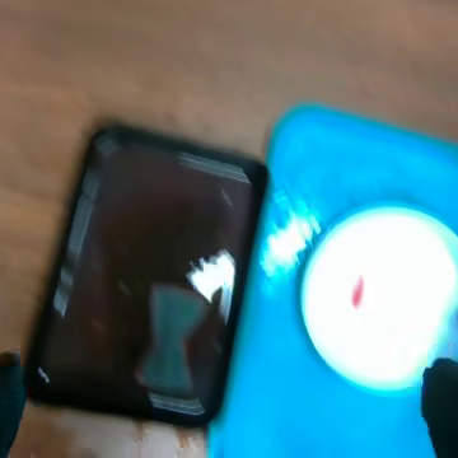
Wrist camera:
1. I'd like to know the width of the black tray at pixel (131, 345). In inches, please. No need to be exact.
Roughly 7 in
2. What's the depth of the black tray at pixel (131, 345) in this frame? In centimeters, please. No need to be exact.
Roughly 41 cm
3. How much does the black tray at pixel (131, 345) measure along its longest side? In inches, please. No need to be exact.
Roughly 11 in
